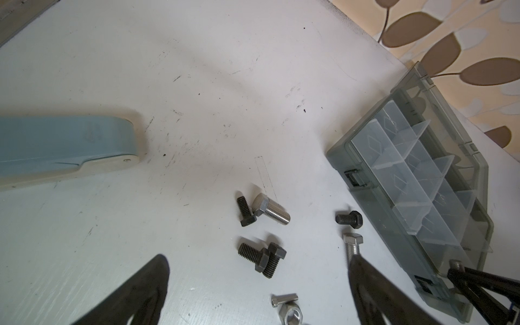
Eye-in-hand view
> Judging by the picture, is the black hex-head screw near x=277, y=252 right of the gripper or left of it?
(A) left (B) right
(B)
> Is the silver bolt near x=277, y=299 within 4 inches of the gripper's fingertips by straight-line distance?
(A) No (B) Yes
(A)
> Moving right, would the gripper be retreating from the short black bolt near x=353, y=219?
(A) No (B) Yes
(A)
